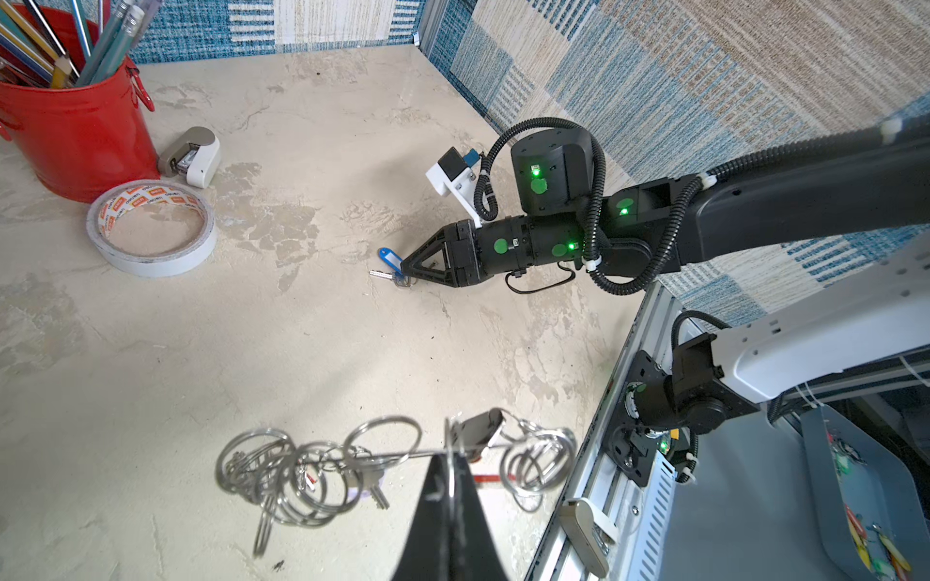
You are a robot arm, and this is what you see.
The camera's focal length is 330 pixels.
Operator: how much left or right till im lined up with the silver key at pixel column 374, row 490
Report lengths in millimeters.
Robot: Left 64 mm.
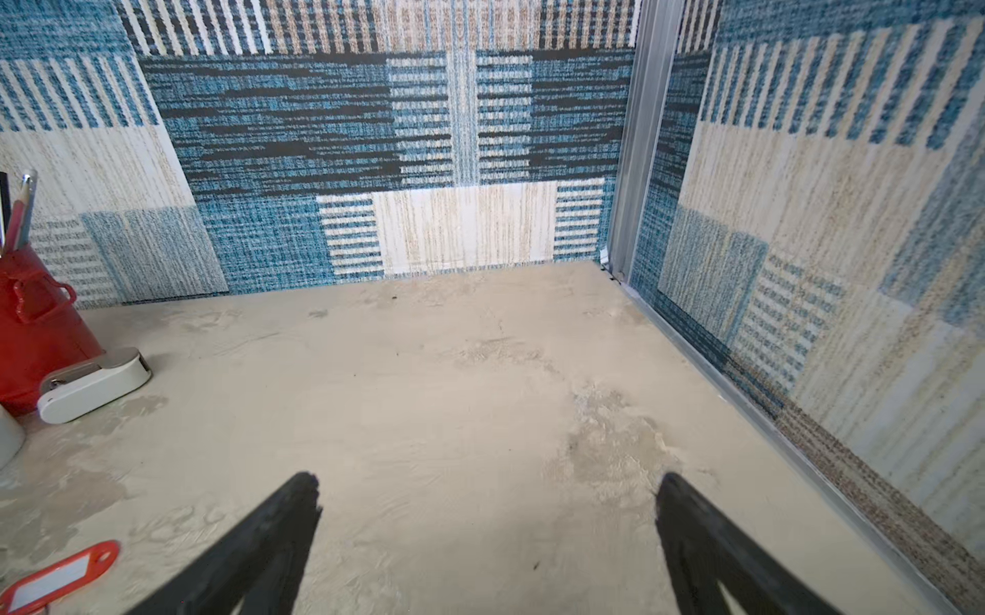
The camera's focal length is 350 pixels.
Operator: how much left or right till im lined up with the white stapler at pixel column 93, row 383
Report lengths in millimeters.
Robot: Left 322 mm.
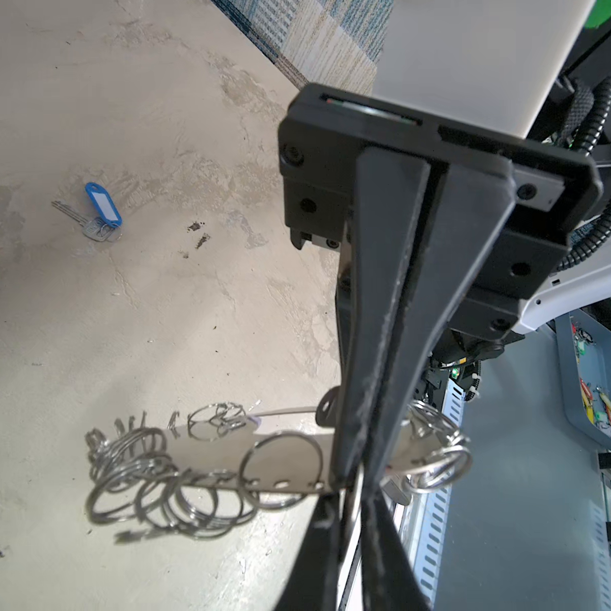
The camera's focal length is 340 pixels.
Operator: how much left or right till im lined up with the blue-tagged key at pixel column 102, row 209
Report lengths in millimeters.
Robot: Left 241 mm.
